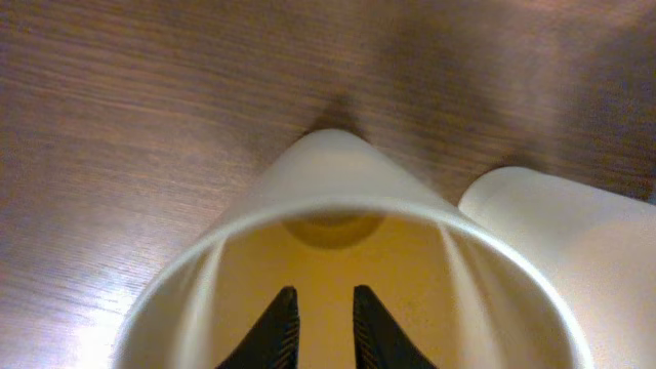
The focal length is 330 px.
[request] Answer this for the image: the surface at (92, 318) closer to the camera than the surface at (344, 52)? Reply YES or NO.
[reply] NO.
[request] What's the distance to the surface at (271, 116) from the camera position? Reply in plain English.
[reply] About 213 mm from the camera.
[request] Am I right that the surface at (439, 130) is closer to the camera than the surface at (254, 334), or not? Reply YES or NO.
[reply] NO.
